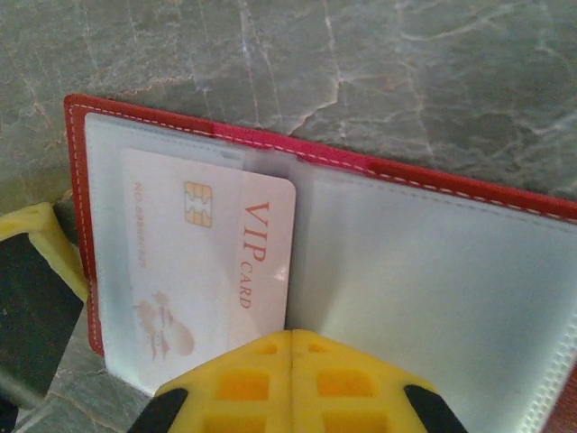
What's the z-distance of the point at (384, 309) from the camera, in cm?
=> About 8.6 centimetres from the camera.
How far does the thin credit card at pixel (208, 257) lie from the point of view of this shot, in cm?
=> That's 10.6 centimetres.
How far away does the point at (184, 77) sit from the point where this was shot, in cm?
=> Approximately 9.6 centimetres.
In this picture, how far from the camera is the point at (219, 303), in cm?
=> Depth: 10.9 centimetres.
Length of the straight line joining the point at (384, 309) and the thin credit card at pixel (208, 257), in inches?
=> My estimate is 2.1 inches.
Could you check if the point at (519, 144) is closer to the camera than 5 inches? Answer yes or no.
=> yes
